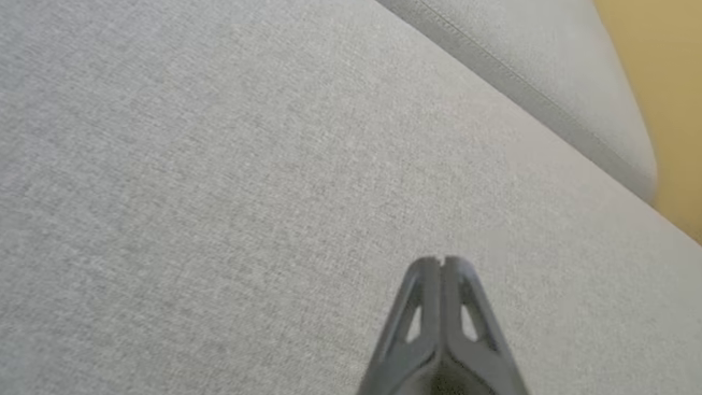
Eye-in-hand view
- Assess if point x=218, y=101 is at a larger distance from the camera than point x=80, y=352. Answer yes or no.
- yes
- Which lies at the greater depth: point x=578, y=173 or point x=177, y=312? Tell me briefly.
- Point x=578, y=173 is the farther one.
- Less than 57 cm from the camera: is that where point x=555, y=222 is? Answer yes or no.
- yes
